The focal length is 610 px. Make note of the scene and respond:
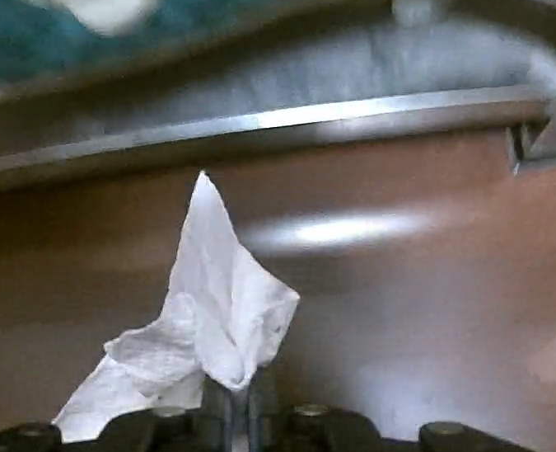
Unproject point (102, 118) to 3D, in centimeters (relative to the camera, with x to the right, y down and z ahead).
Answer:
(-8.8, -5.4, 29.6)

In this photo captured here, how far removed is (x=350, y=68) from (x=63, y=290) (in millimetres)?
235

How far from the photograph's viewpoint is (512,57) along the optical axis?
11.18 inches

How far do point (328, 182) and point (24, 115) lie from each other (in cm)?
19.0

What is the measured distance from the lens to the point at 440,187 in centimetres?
38.1

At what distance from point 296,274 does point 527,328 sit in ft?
0.48

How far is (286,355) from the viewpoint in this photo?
36.2 cm

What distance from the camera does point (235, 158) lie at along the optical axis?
0.40 m

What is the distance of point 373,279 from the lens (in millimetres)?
370

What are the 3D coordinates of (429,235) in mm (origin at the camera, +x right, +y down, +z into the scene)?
(94, 6, 373)

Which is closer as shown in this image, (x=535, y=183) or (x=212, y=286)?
(x=212, y=286)

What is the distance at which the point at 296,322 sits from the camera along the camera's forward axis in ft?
1.20

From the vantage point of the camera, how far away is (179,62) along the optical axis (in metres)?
0.29

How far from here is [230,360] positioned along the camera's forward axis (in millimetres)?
113

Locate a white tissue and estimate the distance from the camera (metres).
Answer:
(210, 313), 0.123 metres

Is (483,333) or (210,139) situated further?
(483,333)

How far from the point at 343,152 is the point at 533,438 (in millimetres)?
217

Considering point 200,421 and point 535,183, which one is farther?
point 535,183
